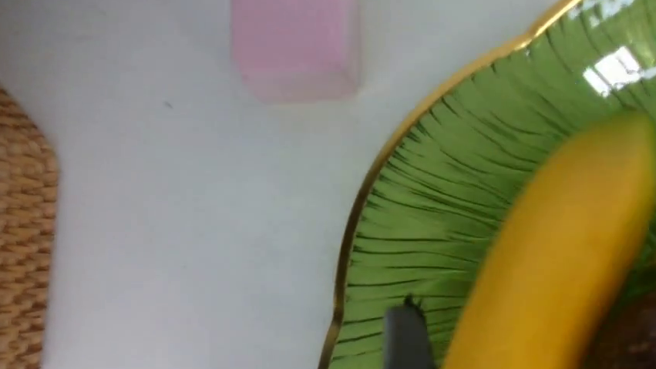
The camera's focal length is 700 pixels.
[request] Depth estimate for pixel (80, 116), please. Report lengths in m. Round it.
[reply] approximately 0.28 meters
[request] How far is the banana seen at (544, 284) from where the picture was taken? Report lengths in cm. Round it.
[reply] approximately 20 centimeters
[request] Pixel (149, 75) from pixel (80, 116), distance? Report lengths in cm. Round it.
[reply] approximately 3 centimeters
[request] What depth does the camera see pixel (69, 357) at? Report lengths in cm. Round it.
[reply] approximately 26 centimeters
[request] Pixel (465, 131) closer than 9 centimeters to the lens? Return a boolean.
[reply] false
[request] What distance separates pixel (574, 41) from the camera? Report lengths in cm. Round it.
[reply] approximately 21 centimeters
